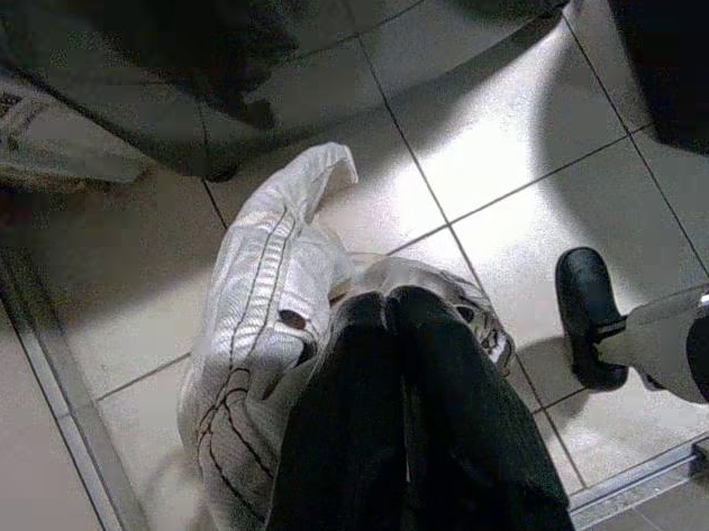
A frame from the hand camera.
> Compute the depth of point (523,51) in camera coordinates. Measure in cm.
62.9 cm
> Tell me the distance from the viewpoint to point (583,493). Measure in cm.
60.1 cm
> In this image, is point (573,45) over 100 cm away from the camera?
no
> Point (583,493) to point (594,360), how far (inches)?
7.2 in
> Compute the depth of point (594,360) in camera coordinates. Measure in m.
0.578 m
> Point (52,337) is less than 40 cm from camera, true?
no
